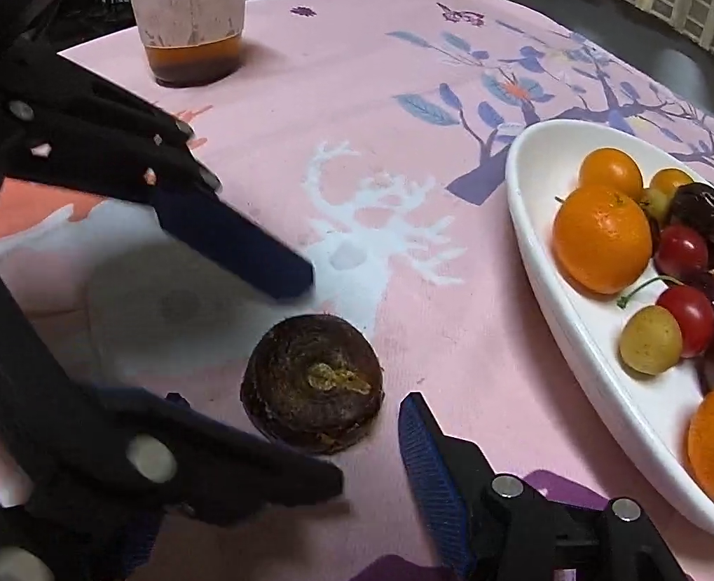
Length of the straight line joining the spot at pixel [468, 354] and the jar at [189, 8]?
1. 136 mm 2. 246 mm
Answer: 2
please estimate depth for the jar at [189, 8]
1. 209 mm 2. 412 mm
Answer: 1
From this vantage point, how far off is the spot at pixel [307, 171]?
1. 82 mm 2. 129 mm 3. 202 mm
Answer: 3
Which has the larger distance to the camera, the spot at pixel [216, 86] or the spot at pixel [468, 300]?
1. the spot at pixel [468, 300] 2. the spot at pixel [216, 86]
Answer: 2
